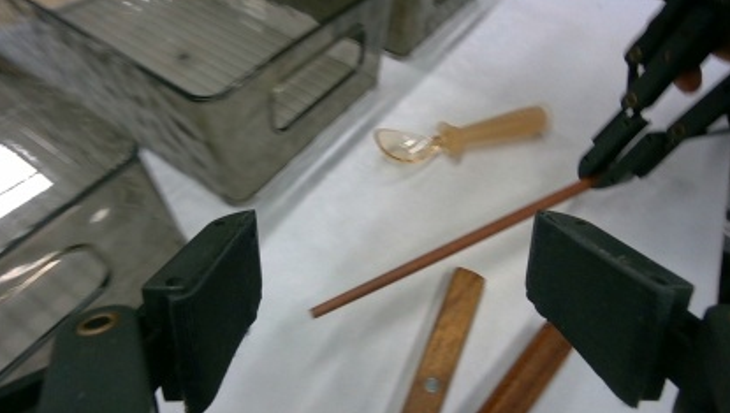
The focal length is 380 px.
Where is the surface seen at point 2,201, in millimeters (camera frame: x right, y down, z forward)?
(-193, -3, 201)

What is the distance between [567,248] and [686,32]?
0.539ft

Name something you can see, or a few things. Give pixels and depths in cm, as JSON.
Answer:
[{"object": "white table", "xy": [484, 74], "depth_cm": 30.6}]

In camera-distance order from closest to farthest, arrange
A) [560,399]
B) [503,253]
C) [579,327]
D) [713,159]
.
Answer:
[579,327], [560,399], [503,253], [713,159]

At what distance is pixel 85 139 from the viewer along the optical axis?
17.3 centimetres

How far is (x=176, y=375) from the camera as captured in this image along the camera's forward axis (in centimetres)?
6.6

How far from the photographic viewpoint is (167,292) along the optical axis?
0.063 m

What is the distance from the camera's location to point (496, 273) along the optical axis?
0.203m

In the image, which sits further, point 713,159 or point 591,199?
point 713,159

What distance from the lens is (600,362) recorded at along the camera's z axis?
0.075m

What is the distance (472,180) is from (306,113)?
10.9 centimetres

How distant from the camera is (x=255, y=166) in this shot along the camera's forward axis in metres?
0.204

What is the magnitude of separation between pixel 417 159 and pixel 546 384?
5.59 inches

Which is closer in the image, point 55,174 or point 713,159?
point 55,174

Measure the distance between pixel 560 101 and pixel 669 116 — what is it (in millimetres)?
84

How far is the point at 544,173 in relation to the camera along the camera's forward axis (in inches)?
9.80

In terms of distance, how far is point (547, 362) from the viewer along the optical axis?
0.168m

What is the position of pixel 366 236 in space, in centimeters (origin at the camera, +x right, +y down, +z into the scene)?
(0.1, 1.6, 21.0)
